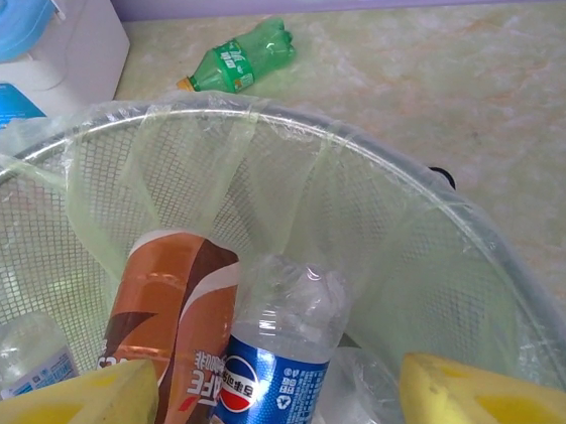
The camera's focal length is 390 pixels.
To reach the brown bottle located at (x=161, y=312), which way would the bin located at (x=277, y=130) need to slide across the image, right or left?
left
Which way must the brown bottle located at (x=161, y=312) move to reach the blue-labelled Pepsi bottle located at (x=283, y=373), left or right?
right
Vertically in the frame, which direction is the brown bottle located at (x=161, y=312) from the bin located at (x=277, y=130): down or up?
down
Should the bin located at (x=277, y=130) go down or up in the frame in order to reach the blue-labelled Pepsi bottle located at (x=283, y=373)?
down
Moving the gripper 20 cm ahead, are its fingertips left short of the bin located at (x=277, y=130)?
no
